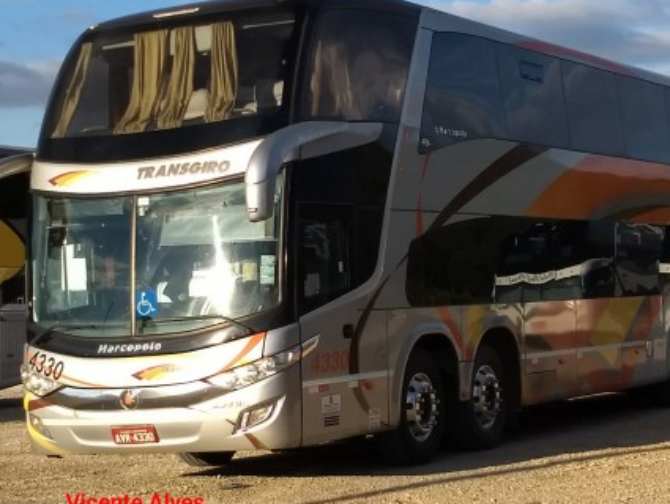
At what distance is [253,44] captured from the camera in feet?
41.9

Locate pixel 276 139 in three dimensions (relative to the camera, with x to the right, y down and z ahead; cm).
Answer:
(-45, -88, 1171)

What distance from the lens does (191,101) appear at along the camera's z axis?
12737 millimetres

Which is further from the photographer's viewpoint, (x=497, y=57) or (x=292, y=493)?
(x=497, y=57)

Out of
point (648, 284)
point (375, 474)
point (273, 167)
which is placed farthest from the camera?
point (648, 284)

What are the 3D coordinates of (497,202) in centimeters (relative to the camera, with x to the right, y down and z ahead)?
(167, -51, 1544)

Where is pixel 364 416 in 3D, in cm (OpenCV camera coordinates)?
(26, 141, 1291)

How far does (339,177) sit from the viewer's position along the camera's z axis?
1280 centimetres

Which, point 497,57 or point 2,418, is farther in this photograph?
point 2,418

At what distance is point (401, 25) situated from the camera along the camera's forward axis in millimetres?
13980

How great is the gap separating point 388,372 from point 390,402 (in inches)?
10.4

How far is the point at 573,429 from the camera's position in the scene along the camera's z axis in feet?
56.8

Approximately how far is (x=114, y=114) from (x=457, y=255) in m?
3.69

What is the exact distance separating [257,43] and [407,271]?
2.55 meters

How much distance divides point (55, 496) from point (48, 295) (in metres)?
1.70

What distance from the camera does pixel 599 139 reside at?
17.8 meters

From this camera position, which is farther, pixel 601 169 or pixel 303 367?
pixel 601 169

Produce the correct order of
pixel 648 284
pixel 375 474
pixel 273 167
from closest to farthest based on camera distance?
pixel 273 167
pixel 375 474
pixel 648 284

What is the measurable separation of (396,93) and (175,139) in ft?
7.61

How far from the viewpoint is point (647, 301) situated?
18.9 metres

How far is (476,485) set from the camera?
12.2 metres

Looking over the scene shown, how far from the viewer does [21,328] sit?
2344 cm

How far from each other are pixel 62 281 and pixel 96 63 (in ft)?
6.79
